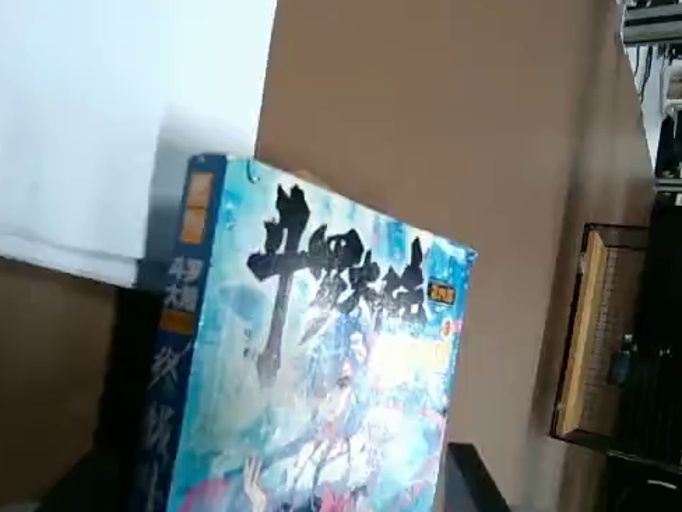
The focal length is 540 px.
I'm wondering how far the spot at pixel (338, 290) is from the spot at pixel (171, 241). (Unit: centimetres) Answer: 5.2
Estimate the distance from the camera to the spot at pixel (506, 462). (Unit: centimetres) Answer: 53.7
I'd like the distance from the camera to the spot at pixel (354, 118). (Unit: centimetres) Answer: 23.5
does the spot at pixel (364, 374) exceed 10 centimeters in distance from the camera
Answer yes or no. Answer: Yes
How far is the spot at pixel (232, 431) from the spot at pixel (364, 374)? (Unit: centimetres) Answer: 5.9
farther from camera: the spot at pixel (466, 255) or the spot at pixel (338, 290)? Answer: spot at pixel (466, 255)
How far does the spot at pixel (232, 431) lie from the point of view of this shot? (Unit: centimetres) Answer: 13.7
